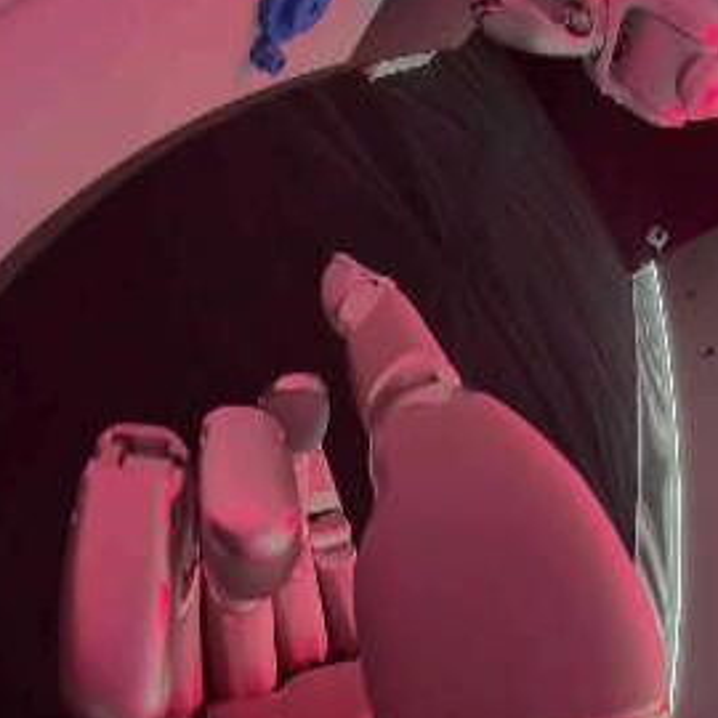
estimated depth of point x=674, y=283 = 1.988 meters
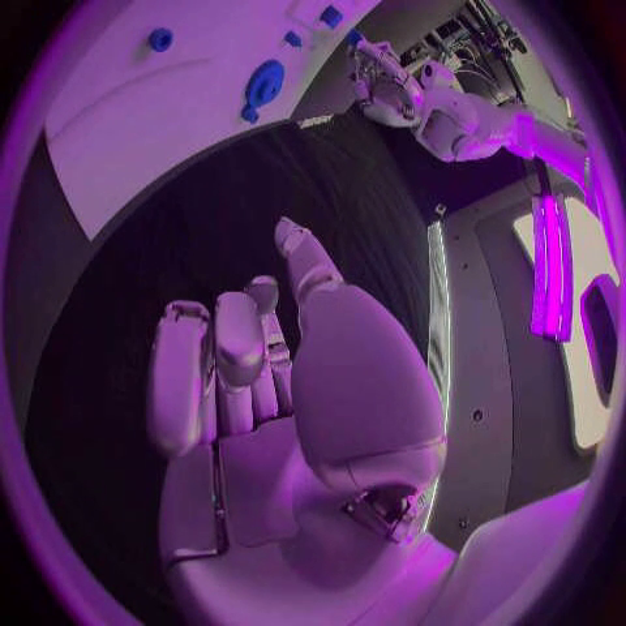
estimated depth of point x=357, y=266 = 0.994 meters
